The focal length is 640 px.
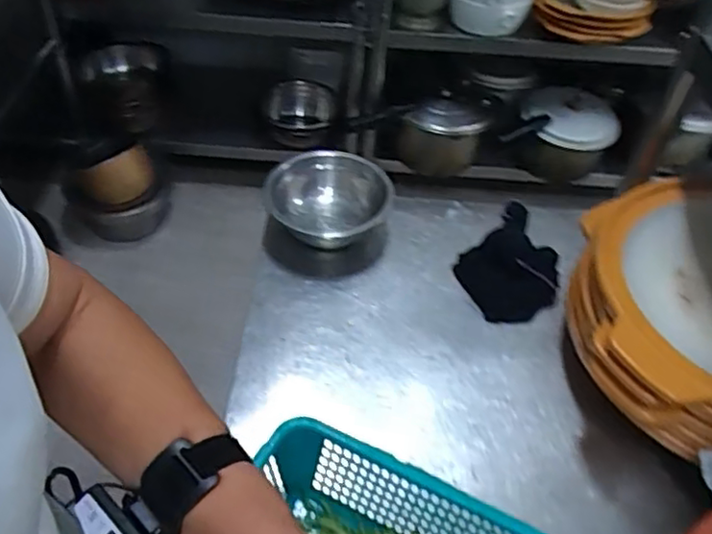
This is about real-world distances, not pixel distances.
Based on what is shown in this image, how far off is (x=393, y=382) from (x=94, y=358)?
1.449ft

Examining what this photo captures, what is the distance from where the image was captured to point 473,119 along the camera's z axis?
6.124ft

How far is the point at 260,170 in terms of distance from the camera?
2.157 m

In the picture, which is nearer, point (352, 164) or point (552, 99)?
point (352, 164)

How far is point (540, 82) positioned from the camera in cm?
200.7

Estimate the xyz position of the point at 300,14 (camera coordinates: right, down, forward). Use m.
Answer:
(-0.148, -0.668, 1.702)

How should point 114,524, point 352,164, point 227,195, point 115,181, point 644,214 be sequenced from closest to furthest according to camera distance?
point 114,524, point 644,214, point 352,164, point 115,181, point 227,195

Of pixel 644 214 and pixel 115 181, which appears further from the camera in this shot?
pixel 115 181

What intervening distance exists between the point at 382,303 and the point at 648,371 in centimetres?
33.7

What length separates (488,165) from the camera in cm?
206.1

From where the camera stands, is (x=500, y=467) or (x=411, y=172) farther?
(x=411, y=172)

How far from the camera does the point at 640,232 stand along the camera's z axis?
77.3cm

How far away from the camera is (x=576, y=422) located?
0.750 m

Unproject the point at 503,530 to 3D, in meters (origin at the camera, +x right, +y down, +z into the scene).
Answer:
(0.130, 0.233, 0.570)

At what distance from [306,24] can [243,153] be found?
51.5 cm

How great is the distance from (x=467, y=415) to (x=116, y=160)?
4.951 ft

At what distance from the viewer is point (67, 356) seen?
1.260 ft

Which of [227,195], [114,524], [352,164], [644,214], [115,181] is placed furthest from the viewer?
[227,195]

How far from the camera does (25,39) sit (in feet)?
5.257

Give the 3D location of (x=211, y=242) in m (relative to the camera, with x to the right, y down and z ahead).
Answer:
(-0.481, -0.082, 2.138)

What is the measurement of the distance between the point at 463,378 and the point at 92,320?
0.493m

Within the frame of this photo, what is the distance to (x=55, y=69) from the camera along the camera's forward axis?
181.4 centimetres

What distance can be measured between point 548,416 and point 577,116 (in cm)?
138.4
